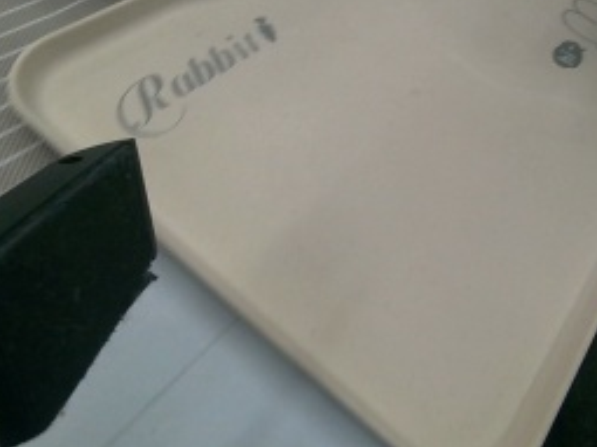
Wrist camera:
**What is the distance between the spot at pixel <314, 78> and the spot at pixel <436, 8>, measured point to point?
A: 64 mm B: 108 mm**
B

**Measure the spot at pixel <120, 431> to the tray at <399, 160>, straight line.
A: 160 mm B: 54 mm C: 93 mm D: 32 mm**
A

**Which is the closer of the two, the spot at pixel <436, 8> or the tray at <399, 160>?
A: the spot at pixel <436, 8> B: the tray at <399, 160>**
B

